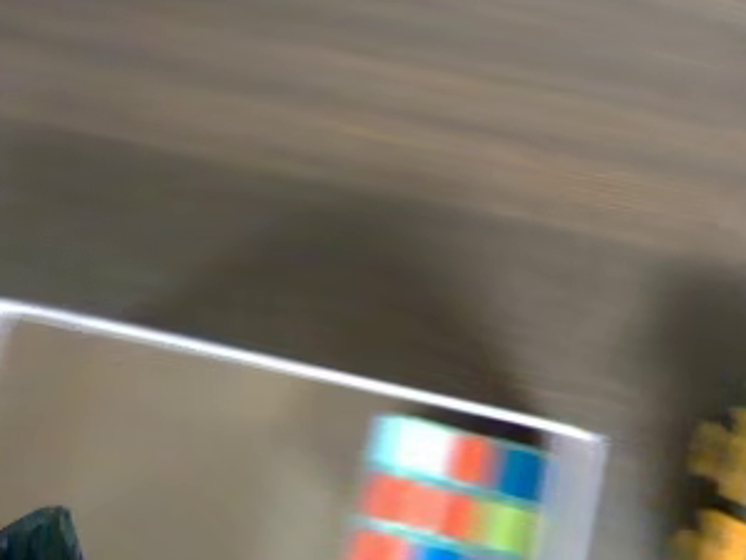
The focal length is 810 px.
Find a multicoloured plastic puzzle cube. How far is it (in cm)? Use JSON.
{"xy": [448, 499], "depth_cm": 27.2}
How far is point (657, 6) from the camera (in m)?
0.367
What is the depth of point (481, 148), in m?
0.353
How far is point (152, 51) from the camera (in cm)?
35.5
